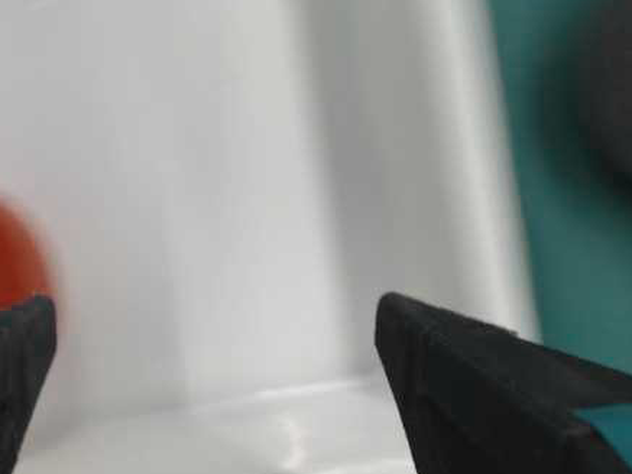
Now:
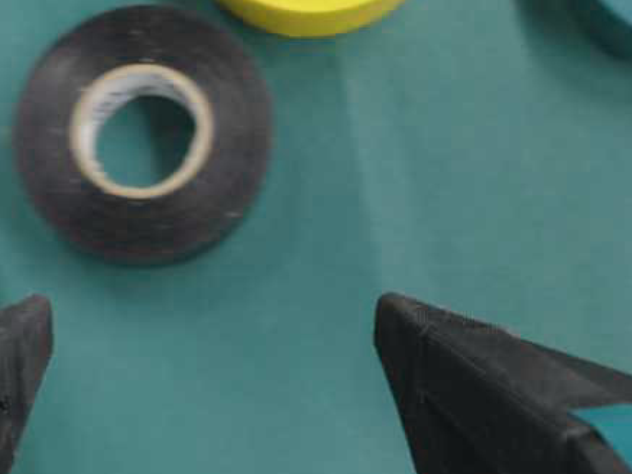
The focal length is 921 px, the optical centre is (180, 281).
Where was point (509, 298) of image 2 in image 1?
out of view
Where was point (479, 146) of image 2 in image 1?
out of view
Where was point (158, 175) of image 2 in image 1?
out of view
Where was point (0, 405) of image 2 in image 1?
on the gripper
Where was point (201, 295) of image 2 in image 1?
out of view
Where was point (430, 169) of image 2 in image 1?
out of view
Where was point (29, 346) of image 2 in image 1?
on the gripper
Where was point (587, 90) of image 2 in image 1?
out of view
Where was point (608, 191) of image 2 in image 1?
out of view
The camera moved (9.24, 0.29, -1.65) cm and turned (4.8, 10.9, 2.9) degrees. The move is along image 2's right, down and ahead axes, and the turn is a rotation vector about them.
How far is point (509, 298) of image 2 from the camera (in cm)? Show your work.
In image 1: out of view, so can't triangulate
Depth by eye ≈ 25.4 cm
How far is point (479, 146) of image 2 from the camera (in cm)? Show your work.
In image 1: out of view, so can't triangulate
Depth by eye ≈ 25.9 cm
